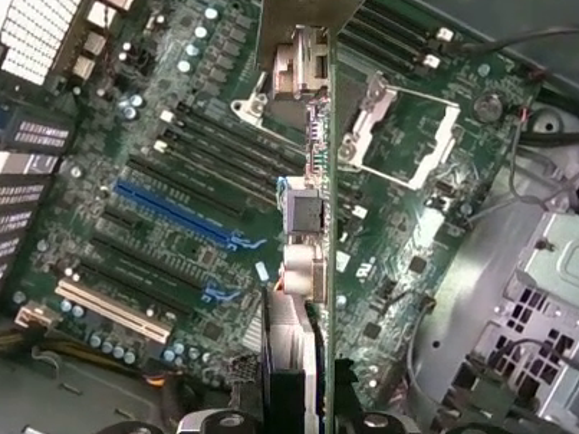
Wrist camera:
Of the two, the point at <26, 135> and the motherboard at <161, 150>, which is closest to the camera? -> the point at <26, 135>
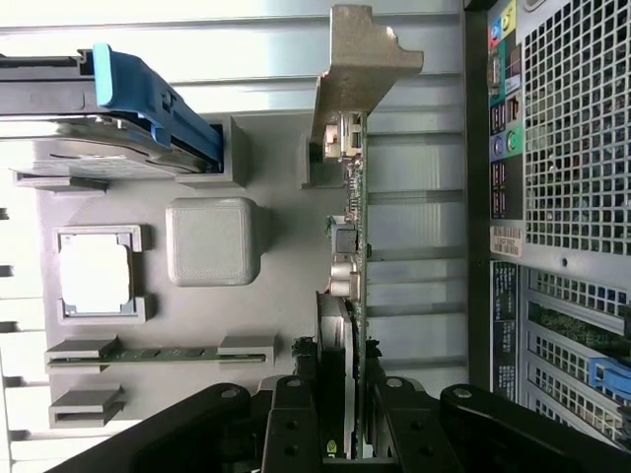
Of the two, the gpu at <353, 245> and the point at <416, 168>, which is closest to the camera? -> the gpu at <353, 245>
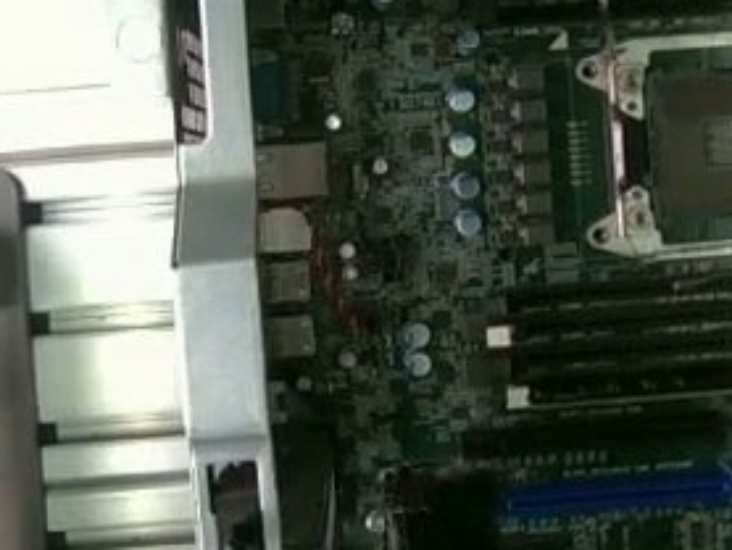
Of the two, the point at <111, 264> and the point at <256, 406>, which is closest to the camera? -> the point at <256, 406>
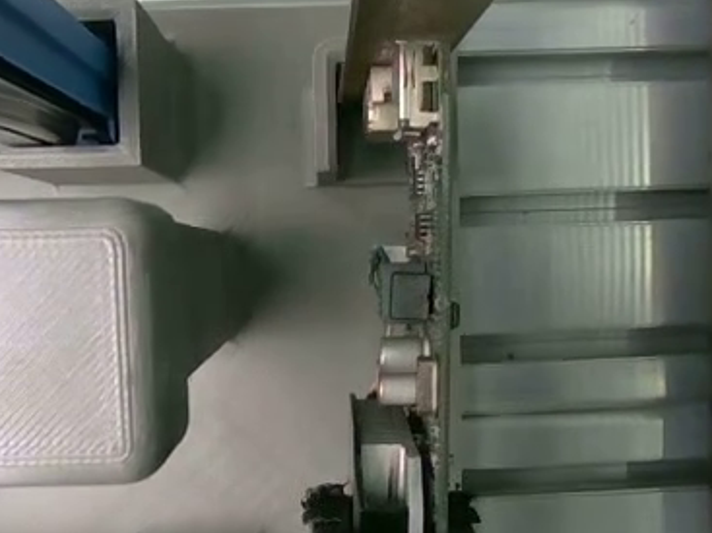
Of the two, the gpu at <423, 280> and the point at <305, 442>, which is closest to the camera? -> the gpu at <423, 280>
